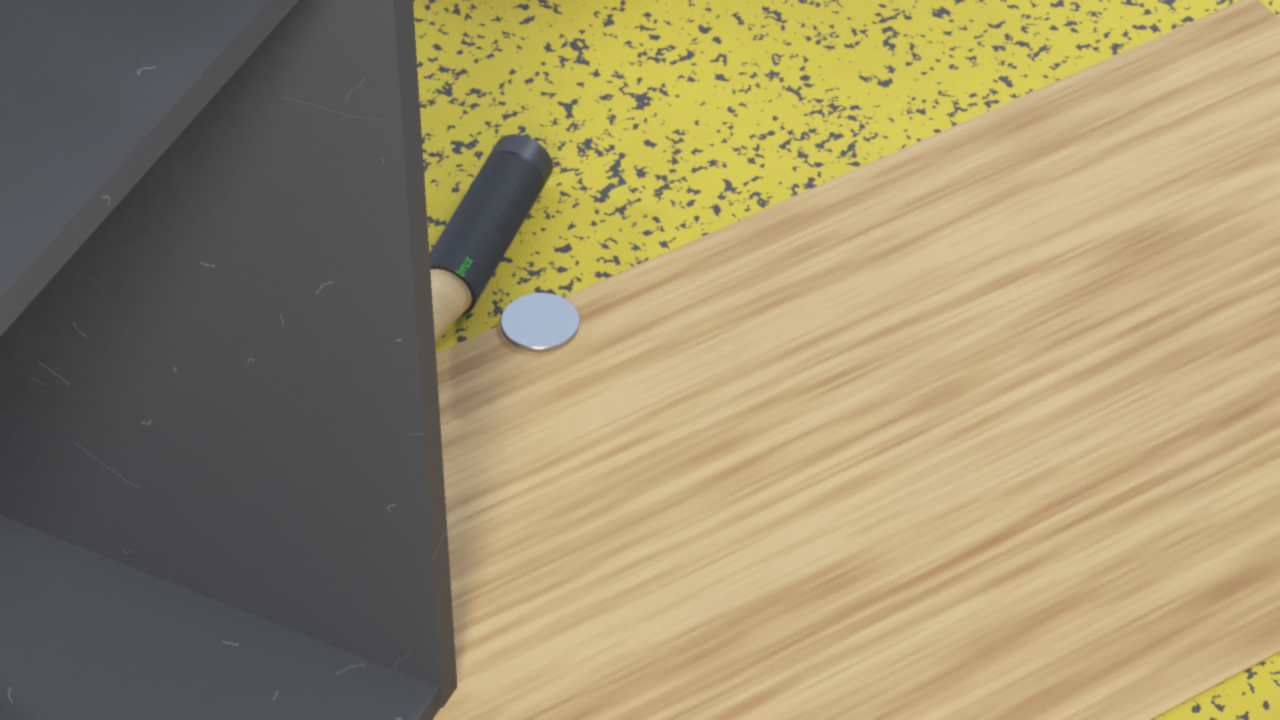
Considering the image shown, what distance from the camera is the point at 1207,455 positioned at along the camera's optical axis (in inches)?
36.57

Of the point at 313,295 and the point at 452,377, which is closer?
the point at 313,295

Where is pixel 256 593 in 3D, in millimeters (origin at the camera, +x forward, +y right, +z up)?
(874, -96, -58)

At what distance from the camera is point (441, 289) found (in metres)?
0.952

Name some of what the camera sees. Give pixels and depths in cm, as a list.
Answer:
- marker [485,225]: 96.8 cm

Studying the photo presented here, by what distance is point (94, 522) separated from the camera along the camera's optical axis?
2.911ft

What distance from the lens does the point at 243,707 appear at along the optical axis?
860 millimetres

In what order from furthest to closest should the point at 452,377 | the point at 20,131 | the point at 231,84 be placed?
1. the point at 452,377
2. the point at 231,84
3. the point at 20,131

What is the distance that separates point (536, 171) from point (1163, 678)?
23.6 centimetres

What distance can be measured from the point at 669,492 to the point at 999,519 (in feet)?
0.284

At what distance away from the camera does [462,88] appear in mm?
1036

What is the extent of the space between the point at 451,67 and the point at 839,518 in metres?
0.212

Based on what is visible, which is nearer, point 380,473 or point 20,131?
point 20,131

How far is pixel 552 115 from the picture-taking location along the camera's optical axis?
102.7 cm

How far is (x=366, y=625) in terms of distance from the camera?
2.825 ft

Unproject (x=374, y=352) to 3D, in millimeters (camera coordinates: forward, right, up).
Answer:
(788, -60, 2)

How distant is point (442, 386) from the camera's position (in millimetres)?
948

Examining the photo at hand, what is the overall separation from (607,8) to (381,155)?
12.94 inches
